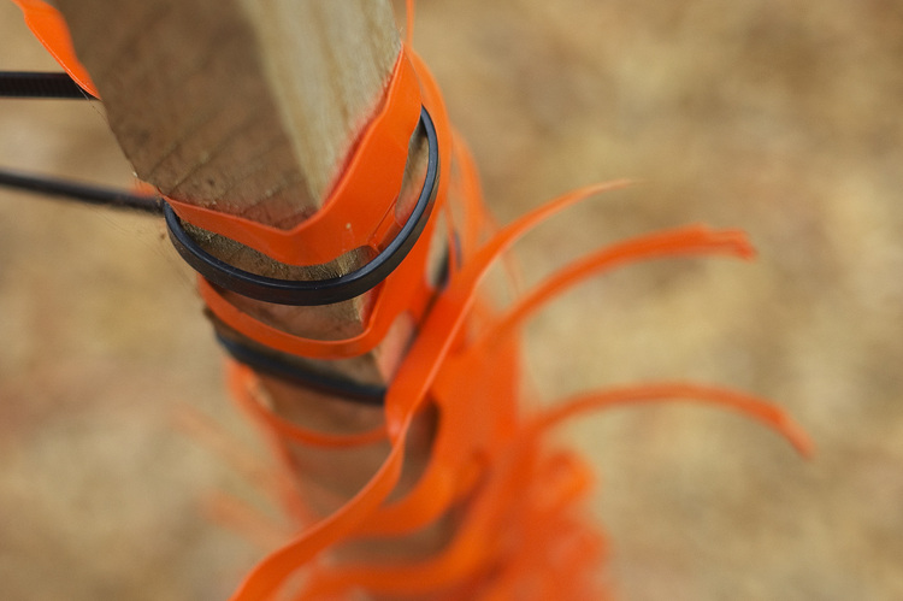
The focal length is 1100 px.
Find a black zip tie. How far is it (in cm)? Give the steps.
Location: (317, 286)
Edges: (213, 283), (428, 218)
Size in pixels = √((428 - 213)² + (283 - 218)²) = 225 px
Real size ≈ 3.8 cm
Depth = focal length · real size / size in pixels = 1100 · 3.8 / 225 = 18.6 cm
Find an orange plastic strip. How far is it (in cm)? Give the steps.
Location: (348, 194)
Edges: (261, 252), (420, 102)
Size in pixels = √((420 - 261)² + (252 - 102)²) = 219 px
Real size ≈ 3.6 cm
Depth = focal length · real size / size in pixels = 1100 · 3.6 / 219 = 18.1 cm
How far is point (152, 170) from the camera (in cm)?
17.6
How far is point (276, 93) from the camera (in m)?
0.157
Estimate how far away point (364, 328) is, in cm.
20.1
